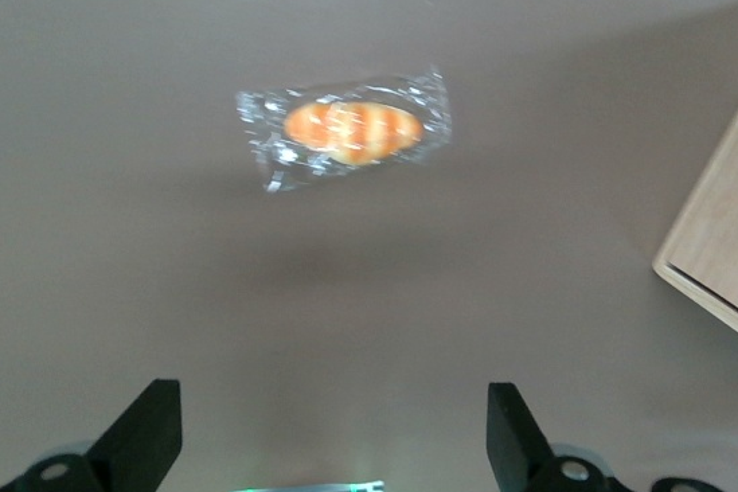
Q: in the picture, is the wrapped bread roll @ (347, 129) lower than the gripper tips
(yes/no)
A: no
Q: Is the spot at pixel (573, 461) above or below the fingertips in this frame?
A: below
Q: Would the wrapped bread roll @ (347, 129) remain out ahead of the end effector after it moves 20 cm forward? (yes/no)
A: yes
